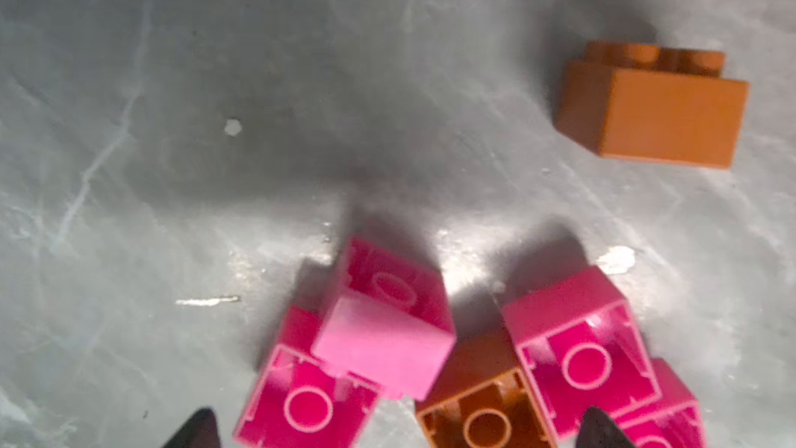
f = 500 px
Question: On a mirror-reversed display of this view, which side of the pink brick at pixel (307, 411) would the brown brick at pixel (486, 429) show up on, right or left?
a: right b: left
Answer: b: left

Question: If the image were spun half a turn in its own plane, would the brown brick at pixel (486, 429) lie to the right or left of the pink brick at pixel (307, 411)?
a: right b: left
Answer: b: left

